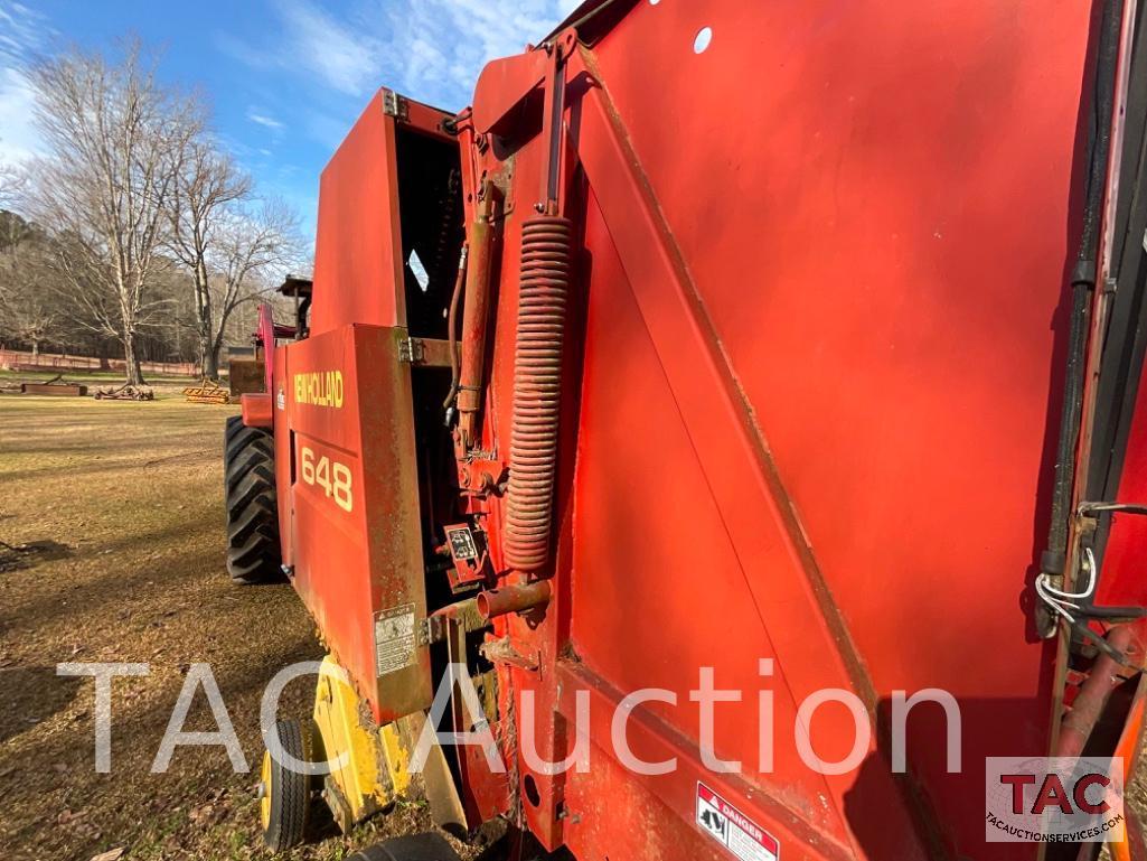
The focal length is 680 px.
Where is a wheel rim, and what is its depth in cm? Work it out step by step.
Pixel: (265, 791)
Edge pixels: (264, 830), (265, 751)
Apparent size = √((265 − 264)² + (830 − 751)²) = 79 px
Real size ≈ 27.7 cm
Distance = focal length × real size / apparent size = 680 × 27.7 / 79 = 238.4 cm
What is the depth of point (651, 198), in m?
1.41
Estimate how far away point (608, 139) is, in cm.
147.2
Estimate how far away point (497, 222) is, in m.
1.81
